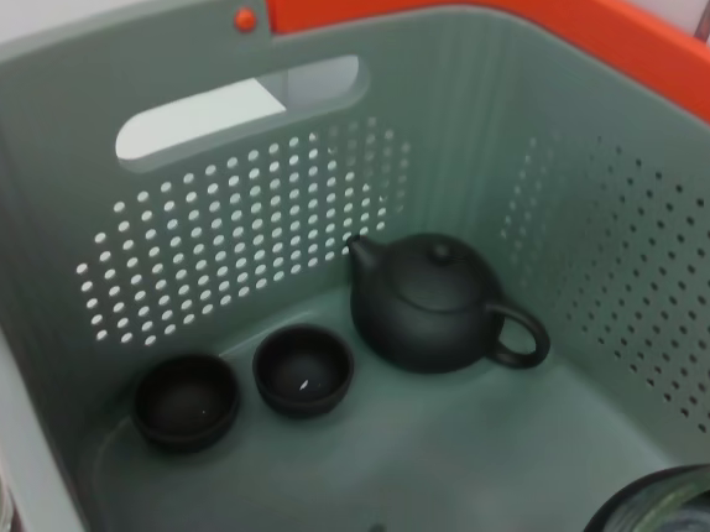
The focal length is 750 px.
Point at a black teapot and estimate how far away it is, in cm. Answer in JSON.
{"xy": [429, 306], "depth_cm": 37.1}
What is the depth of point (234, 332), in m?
0.389
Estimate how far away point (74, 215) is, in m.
0.285
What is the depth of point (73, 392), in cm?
32.9
